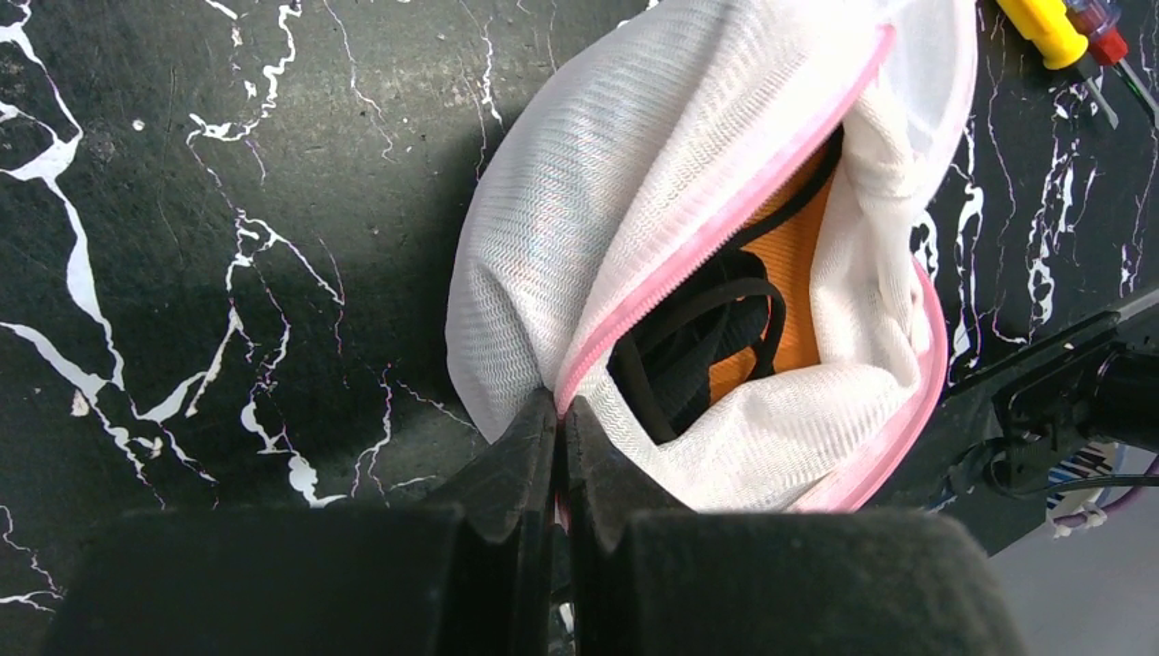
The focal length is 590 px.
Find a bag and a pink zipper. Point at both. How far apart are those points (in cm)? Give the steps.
Bag: pixel (670, 129), depth ≈ 12.5 cm
Pink zipper: pixel (722, 226), depth ≈ 11.9 cm
Difference across the image ≈ 2.4 cm
Depth difference = 12.5 - 11.9 = 0.6 cm
Straight-line distance = √(difference across the image² + depth difference²) = √(2.4² + 0.6²) = 2.5 cm
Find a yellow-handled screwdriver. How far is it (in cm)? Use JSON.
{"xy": [1064, 51], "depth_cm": 30.5}
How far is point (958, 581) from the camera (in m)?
0.031
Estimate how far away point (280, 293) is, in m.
0.188
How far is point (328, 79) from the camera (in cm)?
18.3
